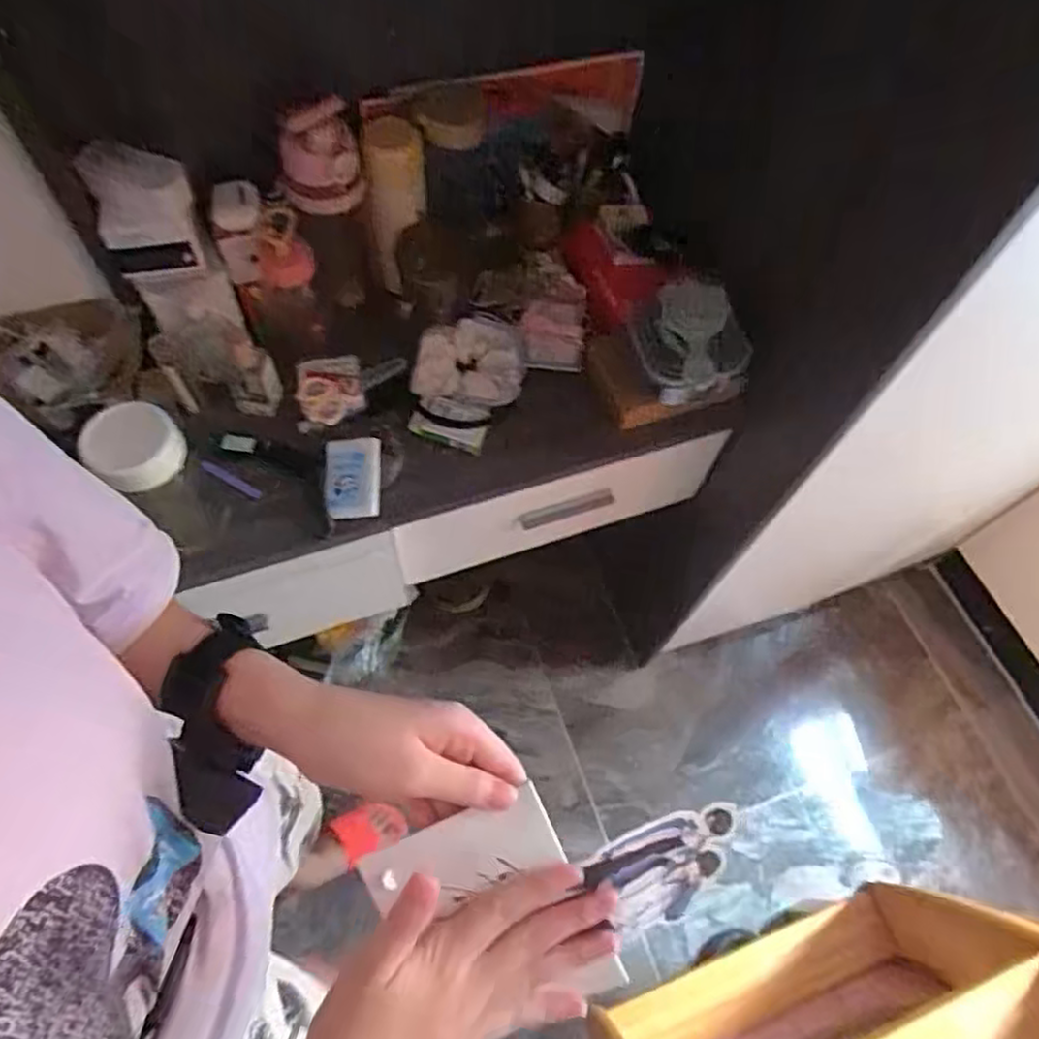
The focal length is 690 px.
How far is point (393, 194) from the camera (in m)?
0.675
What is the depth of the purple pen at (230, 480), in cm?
70.6
